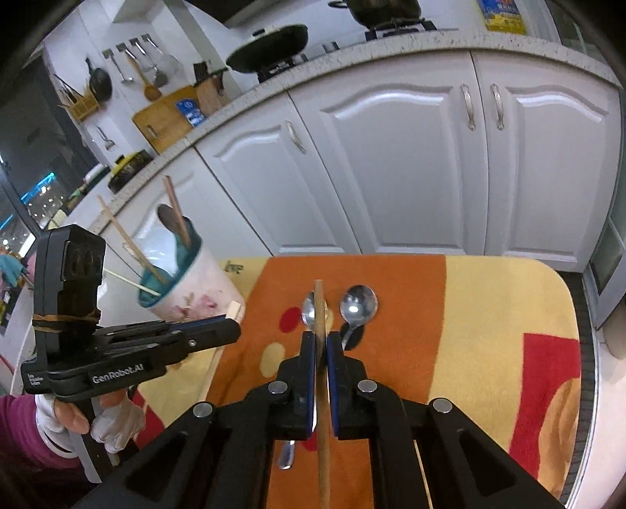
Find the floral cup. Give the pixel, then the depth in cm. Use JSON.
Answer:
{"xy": [195, 290], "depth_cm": 24.7}

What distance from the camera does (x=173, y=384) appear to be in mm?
292

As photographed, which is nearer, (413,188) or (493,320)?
(493,320)

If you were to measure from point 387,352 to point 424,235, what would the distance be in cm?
59.0

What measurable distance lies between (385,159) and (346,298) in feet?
1.502

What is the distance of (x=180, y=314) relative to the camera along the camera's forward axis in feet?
0.808

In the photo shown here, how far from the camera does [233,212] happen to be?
917mm

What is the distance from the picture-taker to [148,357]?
0.107m

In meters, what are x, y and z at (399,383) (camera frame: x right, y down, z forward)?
(0.072, 0.091, 0.185)

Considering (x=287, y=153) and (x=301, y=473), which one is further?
(x=287, y=153)

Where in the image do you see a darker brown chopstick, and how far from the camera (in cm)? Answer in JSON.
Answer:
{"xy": [324, 450], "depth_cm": 10.5}

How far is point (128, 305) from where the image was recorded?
57.7 centimetres

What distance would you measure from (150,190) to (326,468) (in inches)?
32.58

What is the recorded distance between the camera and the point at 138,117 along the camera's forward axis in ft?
2.198

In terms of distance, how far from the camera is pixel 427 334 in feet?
0.662

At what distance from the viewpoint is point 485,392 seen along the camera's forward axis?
0.144m

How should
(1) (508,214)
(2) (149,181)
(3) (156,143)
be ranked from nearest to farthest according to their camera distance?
(1) (508,214) < (2) (149,181) < (3) (156,143)

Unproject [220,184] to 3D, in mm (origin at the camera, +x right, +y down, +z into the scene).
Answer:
(-369, -366, 842)

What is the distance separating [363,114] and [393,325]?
0.488m
